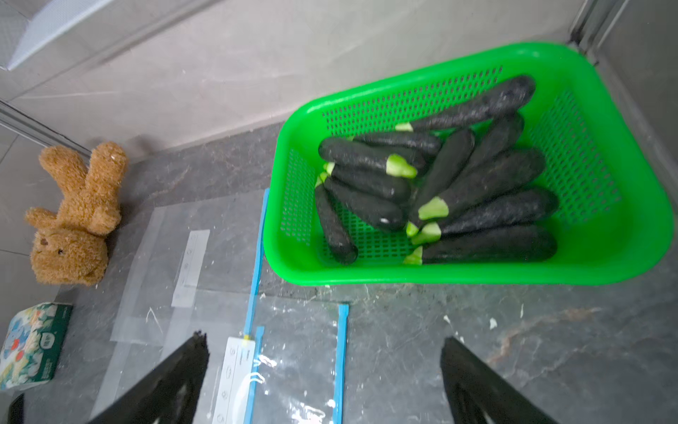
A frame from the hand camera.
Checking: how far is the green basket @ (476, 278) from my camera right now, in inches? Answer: approx. 8.4 inches
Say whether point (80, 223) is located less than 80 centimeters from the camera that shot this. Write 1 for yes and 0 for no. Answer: 1
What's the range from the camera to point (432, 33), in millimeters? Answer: approx. 401 millimeters
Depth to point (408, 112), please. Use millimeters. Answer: approx. 358 millimeters
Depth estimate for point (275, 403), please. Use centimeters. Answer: approx. 31.9 centimeters
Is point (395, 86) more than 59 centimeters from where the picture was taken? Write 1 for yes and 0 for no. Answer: 0
